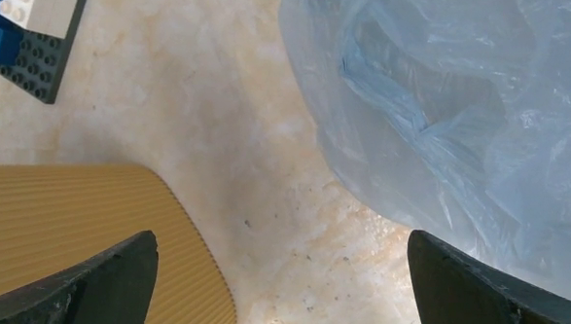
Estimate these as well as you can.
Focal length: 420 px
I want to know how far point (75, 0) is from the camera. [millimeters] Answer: I'd say 371 mm.
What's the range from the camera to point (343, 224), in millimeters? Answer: I'd say 311 mm.
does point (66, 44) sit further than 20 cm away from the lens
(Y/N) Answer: Y
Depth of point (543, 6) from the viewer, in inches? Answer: Roughly 5 in.
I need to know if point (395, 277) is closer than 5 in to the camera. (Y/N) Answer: N
